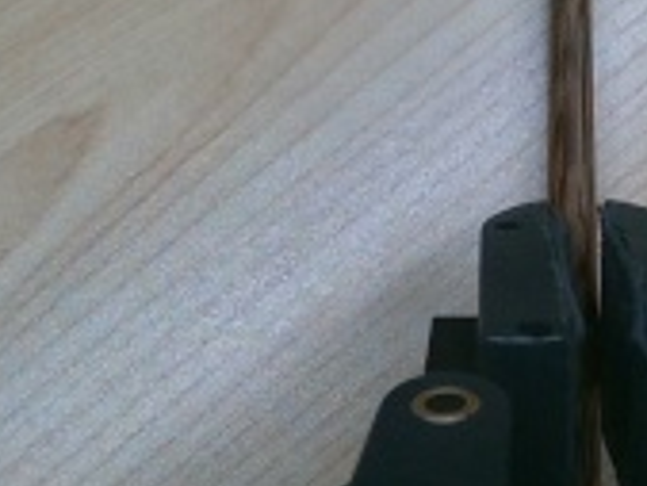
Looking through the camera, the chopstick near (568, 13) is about 4.9 inches away.
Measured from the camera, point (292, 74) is 5.1 inches away.
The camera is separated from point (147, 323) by 4.8 inches.
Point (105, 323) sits 4.9 inches from the camera.
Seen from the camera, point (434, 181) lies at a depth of 4.8 inches.
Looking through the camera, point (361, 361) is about 4.5 inches away.
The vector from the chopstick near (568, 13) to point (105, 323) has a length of 3.2 inches.
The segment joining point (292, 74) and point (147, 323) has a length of 1.7 inches.
